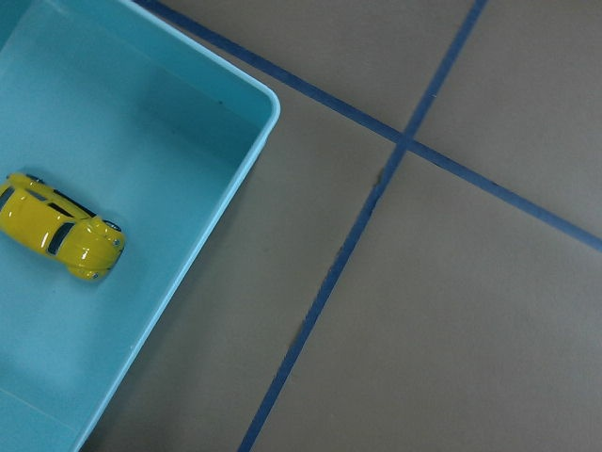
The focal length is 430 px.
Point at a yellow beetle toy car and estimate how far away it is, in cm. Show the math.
Position in the image: (42, 218)
Endpoints: (40, 253), (72, 200)
Span in pixels = √((72 - 40)² + (253 - 200)²) = 62 px
Physical span ≈ 4.8 cm
Depth = focal length · physical span / span in pixels = 430 · 4.8 / 62 = 33.3 cm
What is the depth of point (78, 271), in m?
0.347
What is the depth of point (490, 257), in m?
0.389
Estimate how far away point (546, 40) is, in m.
0.386
